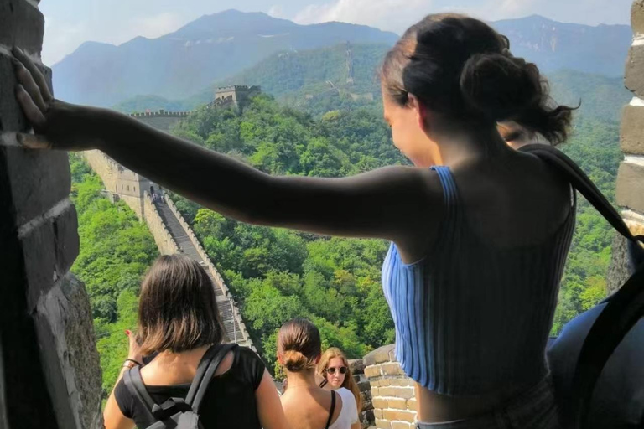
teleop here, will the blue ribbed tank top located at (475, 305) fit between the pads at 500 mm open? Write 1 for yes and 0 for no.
1

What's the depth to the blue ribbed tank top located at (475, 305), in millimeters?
Measured from the camera, the blue ribbed tank top located at (475, 305) is 1471 mm away.

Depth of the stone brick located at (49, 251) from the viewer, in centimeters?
The camera is separated from the stone brick located at (49, 251) by 152.9 cm.

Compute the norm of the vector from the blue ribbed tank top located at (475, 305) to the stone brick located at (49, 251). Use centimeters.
As the crow flies, the blue ribbed tank top located at (475, 305) to the stone brick located at (49, 251) is 68.1 cm.

